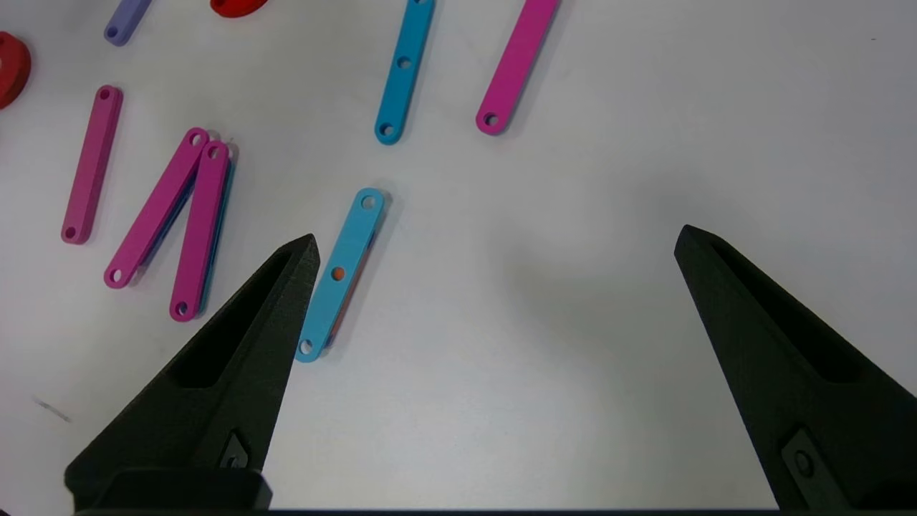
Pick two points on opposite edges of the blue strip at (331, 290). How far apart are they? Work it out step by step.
Physical size ~ 11.8 cm
Endpoints: (302, 361), (375, 189)
Size in the image = sqrt((375 - 302)**2 + (361 - 189)**2) = 187 px
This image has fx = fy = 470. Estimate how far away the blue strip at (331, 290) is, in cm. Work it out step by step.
Distance = focal length * physical size / size in the image = 470 * 11.8 / 187 = 29.7 cm
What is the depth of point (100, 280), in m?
0.343
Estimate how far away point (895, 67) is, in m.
0.276
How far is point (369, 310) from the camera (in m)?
0.303
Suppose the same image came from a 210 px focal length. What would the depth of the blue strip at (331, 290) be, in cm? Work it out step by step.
Distance = focal length * physical size / size in the image = 210 * 11.8 / 187 = 13.3 cm
